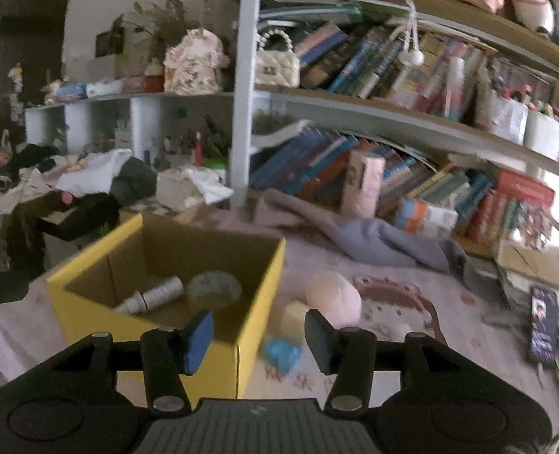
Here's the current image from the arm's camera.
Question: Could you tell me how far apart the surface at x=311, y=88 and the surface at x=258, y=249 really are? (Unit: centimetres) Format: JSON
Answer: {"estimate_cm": 47.5}

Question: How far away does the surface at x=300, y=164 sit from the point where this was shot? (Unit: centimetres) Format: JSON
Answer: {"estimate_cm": 78.7}

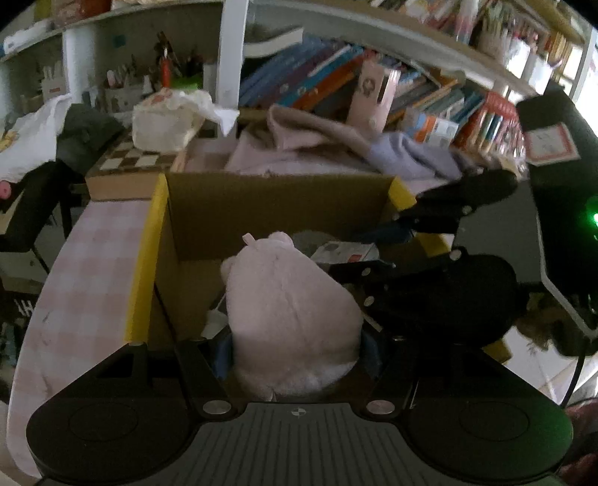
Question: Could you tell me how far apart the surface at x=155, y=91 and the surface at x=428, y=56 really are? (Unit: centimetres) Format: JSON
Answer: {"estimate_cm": 76.0}

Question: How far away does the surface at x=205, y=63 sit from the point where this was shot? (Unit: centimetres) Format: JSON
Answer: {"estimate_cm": 46.4}

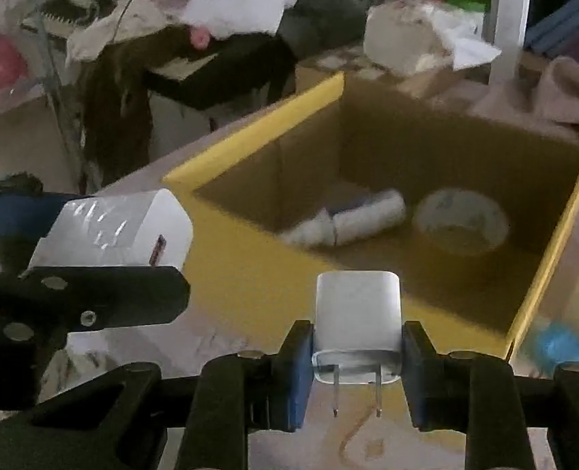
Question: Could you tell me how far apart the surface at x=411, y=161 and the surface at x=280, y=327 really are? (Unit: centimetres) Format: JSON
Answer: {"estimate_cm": 20.9}

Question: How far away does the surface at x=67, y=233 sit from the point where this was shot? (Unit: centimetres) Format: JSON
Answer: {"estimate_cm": 17.7}

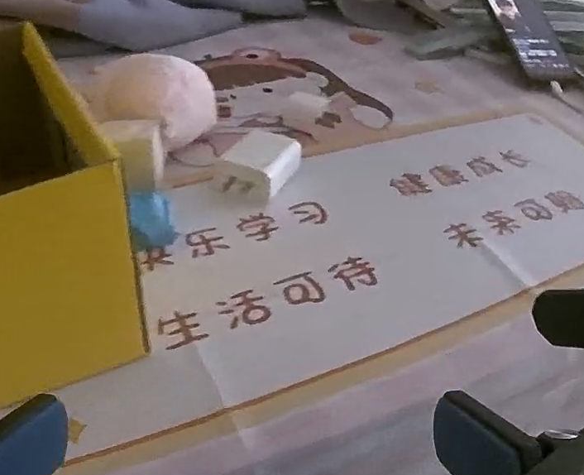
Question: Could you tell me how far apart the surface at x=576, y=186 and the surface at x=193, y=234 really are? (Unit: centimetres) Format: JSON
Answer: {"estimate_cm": 31.0}

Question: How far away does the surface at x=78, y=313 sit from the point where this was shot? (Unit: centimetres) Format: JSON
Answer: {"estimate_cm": 26.7}

